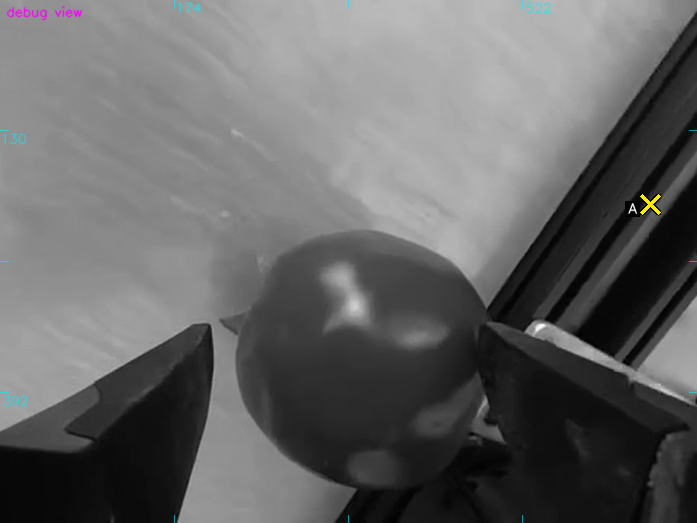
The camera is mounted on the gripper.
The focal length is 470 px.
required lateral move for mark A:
right
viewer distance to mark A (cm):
18
